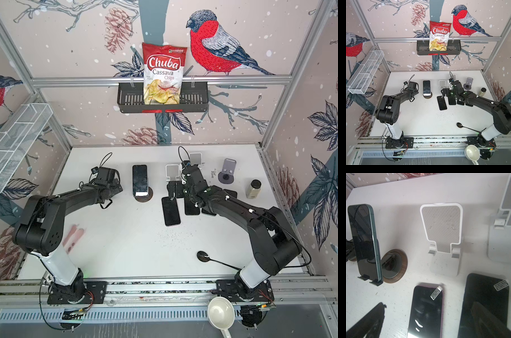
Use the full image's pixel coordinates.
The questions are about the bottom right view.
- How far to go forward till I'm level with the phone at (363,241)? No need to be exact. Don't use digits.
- five inches
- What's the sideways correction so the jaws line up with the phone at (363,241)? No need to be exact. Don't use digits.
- left: five inches
